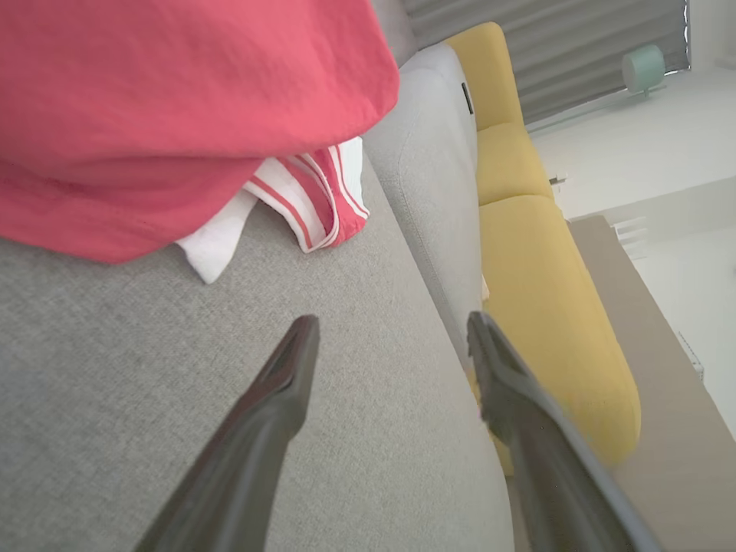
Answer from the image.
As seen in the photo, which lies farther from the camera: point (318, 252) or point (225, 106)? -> point (318, 252)
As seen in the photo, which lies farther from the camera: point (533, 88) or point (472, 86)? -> point (533, 88)
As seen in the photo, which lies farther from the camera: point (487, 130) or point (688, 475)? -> point (487, 130)
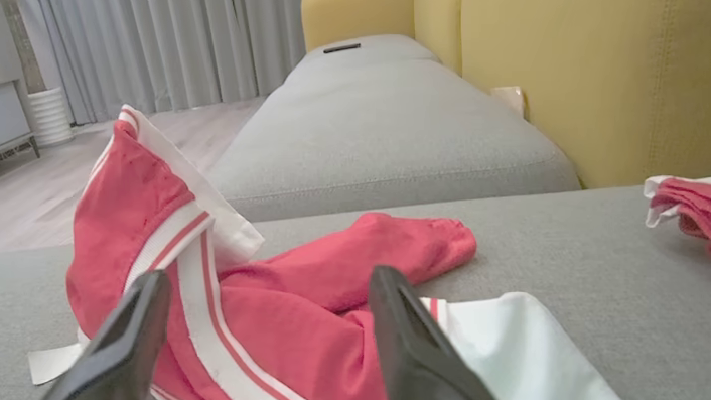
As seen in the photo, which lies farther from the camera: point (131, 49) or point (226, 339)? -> point (131, 49)
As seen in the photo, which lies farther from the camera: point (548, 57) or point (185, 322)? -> point (548, 57)
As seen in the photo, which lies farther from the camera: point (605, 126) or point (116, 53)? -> point (116, 53)
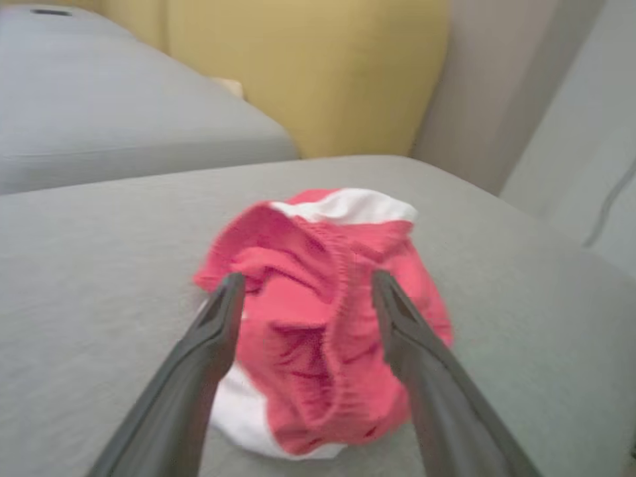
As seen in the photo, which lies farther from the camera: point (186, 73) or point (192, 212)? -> point (186, 73)
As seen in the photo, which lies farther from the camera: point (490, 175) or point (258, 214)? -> point (490, 175)
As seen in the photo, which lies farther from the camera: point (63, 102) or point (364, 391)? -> point (63, 102)
